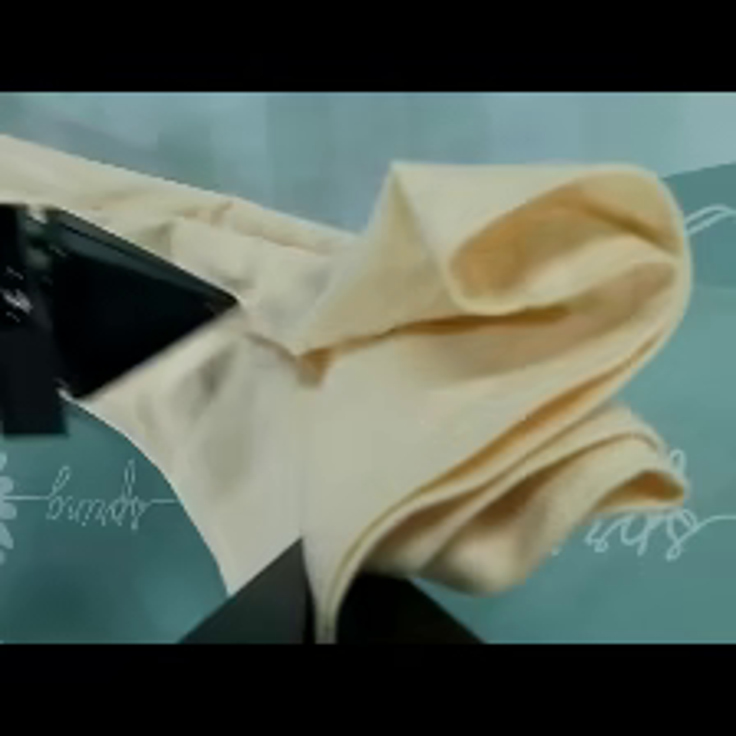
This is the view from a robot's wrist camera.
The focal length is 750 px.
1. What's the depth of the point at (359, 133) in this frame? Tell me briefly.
The camera is 369 mm from the point at (359, 133).
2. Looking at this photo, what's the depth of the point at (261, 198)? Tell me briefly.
About 406 mm.
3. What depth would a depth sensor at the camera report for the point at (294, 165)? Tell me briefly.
Approximately 392 mm.
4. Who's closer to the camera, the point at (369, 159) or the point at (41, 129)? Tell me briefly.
The point at (369, 159) is in front.
